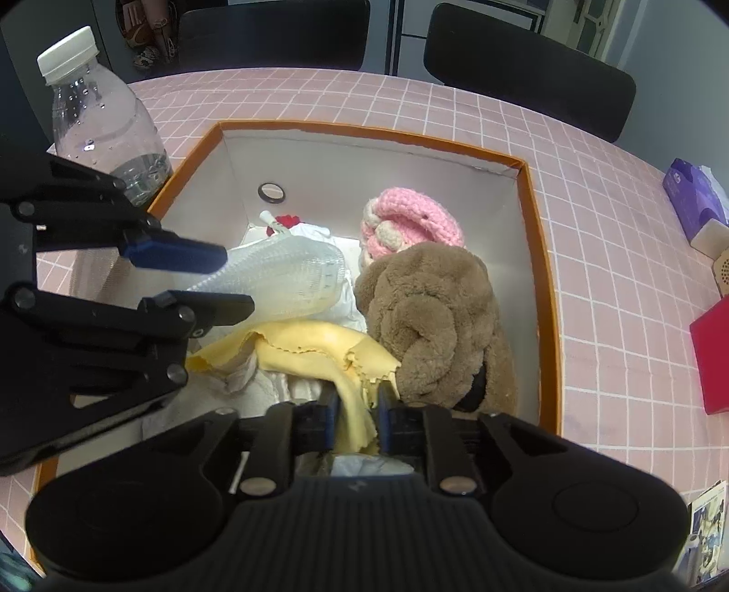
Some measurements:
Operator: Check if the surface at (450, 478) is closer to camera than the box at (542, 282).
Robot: yes
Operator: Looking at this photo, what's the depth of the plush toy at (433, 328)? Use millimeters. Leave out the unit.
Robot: 149
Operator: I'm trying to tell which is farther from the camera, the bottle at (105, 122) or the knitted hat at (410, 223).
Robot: knitted hat
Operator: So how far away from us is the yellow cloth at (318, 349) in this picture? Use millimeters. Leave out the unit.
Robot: 160
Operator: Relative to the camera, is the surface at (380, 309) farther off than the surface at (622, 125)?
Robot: no
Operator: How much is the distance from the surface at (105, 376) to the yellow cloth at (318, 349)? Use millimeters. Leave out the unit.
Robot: 100
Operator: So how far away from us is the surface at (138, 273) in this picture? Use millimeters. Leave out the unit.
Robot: 152
